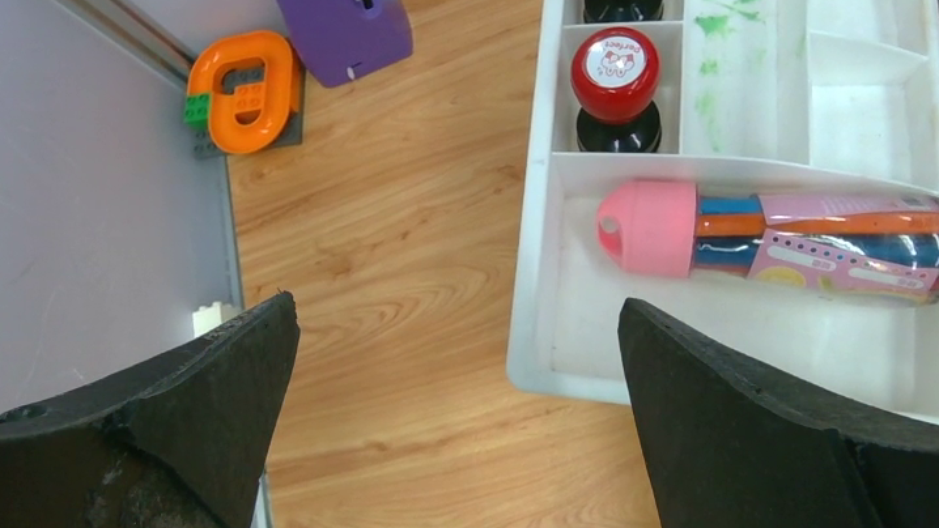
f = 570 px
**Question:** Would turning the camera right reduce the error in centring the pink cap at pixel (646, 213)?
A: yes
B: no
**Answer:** A: yes

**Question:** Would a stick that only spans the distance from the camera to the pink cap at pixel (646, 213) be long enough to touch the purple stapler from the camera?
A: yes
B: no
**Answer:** B: no

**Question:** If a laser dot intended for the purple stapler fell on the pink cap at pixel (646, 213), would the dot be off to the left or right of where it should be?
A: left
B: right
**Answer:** B: right

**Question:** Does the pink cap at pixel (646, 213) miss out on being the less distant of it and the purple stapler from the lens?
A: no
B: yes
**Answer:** A: no

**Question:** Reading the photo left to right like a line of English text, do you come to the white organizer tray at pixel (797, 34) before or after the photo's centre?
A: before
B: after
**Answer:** B: after

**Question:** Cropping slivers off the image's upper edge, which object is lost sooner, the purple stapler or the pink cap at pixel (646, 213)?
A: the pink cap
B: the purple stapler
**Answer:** B: the purple stapler

